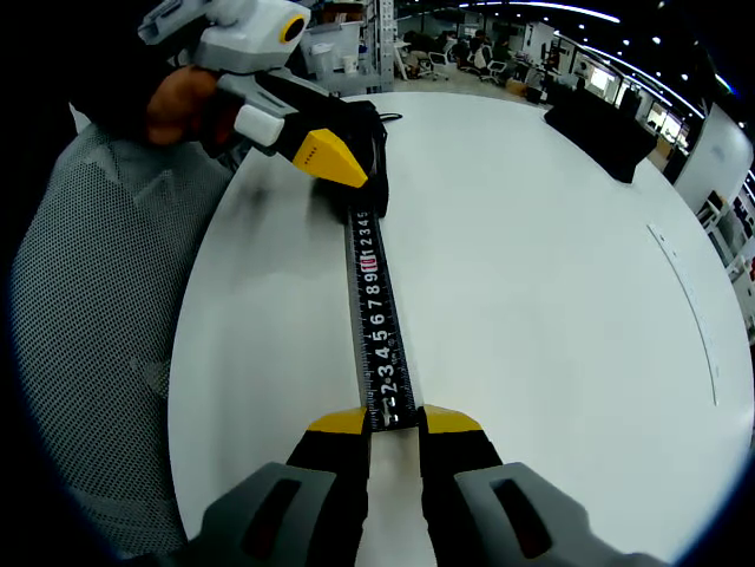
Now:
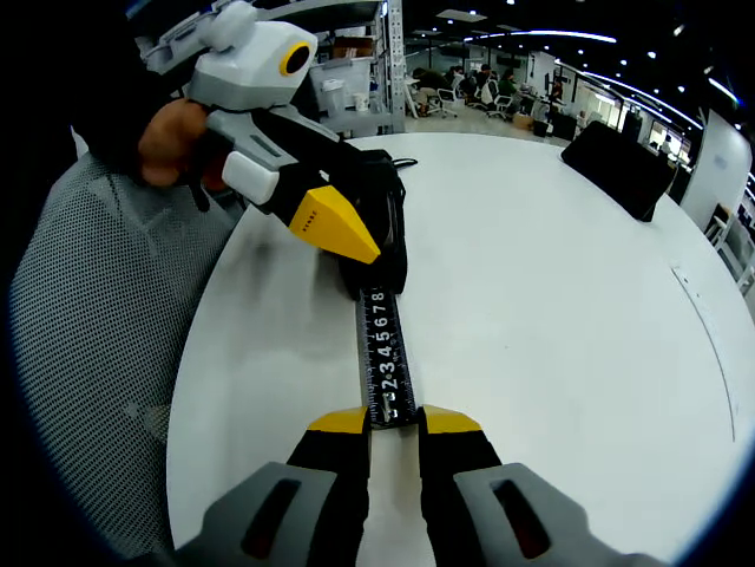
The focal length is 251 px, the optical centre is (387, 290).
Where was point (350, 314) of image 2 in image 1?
[340, 235]
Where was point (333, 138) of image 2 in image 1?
[324, 94]
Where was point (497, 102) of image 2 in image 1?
[490, 67]
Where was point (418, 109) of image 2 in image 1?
[408, 71]
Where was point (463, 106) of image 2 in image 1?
[454, 70]
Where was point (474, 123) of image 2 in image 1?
[466, 86]
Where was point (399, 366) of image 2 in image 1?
[381, 275]
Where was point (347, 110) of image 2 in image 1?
[335, 72]
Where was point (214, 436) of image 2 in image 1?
[215, 358]
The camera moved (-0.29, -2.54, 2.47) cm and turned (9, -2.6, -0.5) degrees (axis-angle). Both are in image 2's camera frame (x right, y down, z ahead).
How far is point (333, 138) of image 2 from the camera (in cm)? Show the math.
Same point in image 1: (324, 94)
Lens distortion: too large to triangulate
Estimated depth ≈ 17.6 cm
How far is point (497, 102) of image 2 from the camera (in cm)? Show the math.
Same point in image 1: (490, 67)
Lens distortion: too large to triangulate
Estimated depth ≈ 340.8 cm
